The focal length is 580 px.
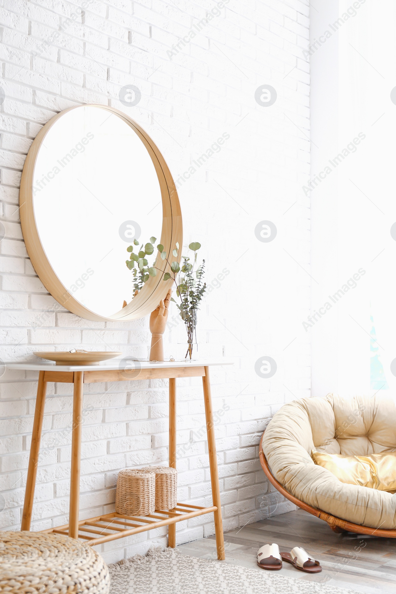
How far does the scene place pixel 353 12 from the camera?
3.33 meters

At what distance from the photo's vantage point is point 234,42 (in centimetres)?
295

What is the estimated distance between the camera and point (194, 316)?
2373mm

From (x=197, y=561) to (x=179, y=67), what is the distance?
2076 millimetres

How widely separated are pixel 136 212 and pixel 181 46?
2.78ft

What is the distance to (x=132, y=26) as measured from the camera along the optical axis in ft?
7.76

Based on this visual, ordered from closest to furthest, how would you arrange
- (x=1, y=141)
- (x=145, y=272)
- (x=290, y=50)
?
(x=1, y=141), (x=145, y=272), (x=290, y=50)

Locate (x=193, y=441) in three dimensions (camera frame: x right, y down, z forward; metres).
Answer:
(-0.02, 0.64, 2.57)

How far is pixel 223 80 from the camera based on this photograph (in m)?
2.86

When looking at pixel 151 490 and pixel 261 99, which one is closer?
pixel 151 490

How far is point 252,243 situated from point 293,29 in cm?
138

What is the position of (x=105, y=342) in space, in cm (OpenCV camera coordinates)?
(-35, 17, 221)

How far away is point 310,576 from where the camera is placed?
208 cm

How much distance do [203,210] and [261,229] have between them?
50 centimetres

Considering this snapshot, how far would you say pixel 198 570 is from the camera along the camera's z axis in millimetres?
2115

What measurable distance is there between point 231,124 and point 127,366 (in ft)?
5.09

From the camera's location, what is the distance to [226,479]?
8.94ft

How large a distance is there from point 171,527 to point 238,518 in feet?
1.67

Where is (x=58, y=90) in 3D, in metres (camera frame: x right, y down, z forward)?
(-0.49, -0.73, 2.05)

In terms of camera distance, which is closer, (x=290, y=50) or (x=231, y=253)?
(x=231, y=253)

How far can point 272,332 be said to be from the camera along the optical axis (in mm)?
3130

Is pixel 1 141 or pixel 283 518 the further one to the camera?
pixel 283 518

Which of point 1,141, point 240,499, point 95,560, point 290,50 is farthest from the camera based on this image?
point 290,50
